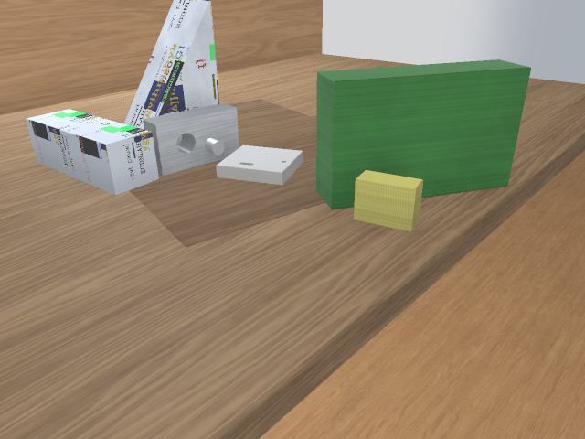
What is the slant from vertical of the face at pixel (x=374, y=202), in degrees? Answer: 0°.
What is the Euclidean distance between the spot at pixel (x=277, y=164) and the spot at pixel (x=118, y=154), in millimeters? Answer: 168 mm.
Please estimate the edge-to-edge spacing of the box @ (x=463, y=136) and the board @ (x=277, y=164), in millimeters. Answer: 40 mm.
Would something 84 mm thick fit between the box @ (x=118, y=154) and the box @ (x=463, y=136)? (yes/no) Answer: Yes.
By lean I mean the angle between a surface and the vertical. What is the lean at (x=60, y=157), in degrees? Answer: 0°.
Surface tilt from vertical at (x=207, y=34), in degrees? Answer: 0°.
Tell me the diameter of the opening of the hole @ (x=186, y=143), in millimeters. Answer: 24 mm.
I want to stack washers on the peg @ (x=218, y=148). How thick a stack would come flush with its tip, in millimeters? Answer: 17 mm.
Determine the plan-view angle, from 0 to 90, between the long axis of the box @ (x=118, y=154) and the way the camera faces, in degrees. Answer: 51°.
